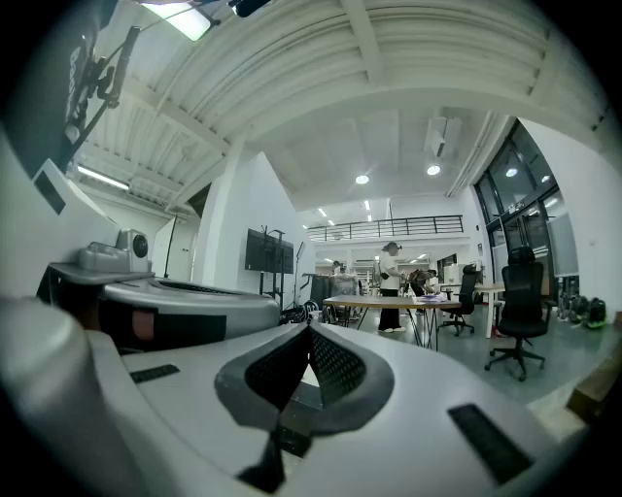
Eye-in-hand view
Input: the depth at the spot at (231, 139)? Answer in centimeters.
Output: 143.8 cm.
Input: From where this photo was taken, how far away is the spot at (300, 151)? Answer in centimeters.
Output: 484.1 cm.
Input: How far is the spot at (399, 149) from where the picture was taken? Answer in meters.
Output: 4.130 m.
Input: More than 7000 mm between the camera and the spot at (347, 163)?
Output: No.
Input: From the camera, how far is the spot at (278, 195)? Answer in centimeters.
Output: 333.5 cm.
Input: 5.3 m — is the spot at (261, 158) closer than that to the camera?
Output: Yes.
